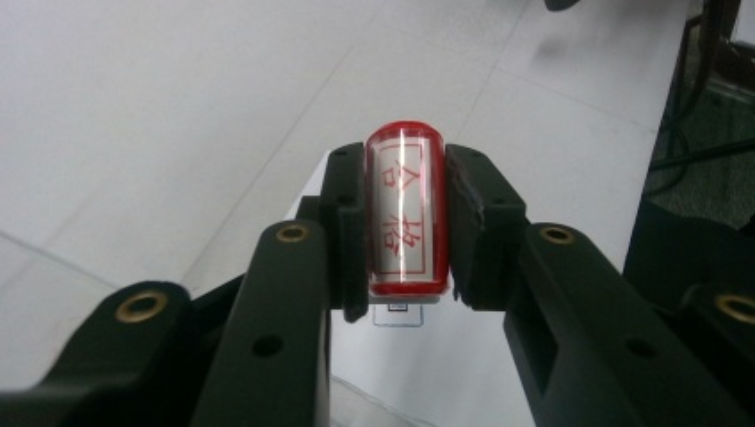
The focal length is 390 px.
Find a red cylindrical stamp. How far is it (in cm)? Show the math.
Pixel: (406, 258)
Edge pixels: (403, 121), (409, 295)
Size in pixels = sqrt((409 - 403)^2 + (295 - 121)^2) = 174 px
Actual size ≈ 4.8 cm
Distance from the camera = focal length * actual size / size in pixels = 390 * 4.8 / 174 = 10.8 cm
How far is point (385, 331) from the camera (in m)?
0.184
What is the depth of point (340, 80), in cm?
24.8
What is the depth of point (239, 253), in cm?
20.2
